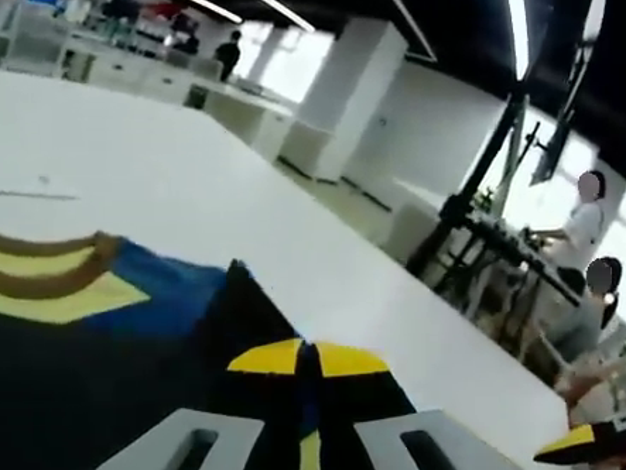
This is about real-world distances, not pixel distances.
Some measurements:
distance between the spot at x=327, y=17 and the spot at x=380, y=44 - 141 centimetres
sensor-to-spot at x=380, y=44 distance - 359 centimetres
line length the spot at x=242, y=119 to the spot at x=101, y=350 - 289 centimetres
